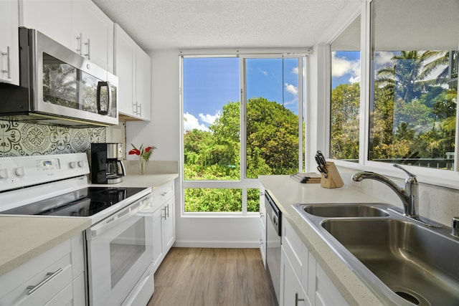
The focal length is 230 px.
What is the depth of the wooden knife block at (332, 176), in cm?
177.0
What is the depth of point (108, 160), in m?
1.948
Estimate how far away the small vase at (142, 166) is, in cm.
268.9
